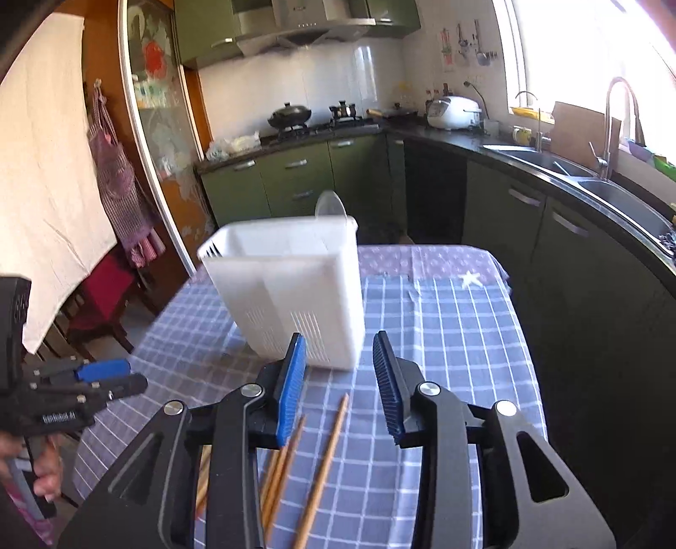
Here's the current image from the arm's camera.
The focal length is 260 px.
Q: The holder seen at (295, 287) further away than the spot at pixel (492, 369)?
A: no
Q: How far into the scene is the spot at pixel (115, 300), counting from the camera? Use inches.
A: It's roughly 39.7 in from the lens.
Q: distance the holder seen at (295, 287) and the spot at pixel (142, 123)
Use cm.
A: About 132.3 cm apart.
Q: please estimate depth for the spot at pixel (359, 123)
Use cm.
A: 165.2 cm from the camera.
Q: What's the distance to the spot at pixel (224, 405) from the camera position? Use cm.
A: It's about 6.6 cm away.
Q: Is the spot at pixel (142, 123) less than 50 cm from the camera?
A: no
